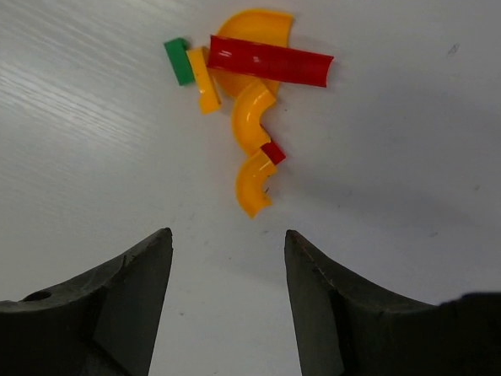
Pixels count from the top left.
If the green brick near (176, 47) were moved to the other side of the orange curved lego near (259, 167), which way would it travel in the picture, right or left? right
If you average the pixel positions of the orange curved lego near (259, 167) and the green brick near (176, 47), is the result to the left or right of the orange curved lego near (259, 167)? left
